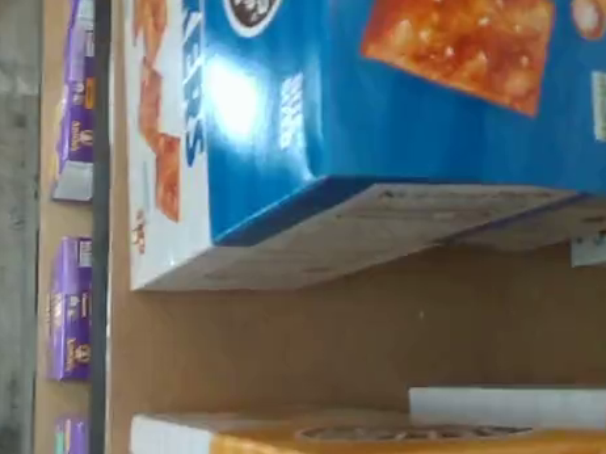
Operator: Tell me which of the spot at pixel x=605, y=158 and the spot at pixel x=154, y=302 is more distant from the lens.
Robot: the spot at pixel x=154, y=302
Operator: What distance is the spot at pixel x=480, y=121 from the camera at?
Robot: 0.141 m
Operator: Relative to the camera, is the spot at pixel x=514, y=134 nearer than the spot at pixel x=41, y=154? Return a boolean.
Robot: true
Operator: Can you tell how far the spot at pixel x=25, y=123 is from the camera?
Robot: 1.044 m
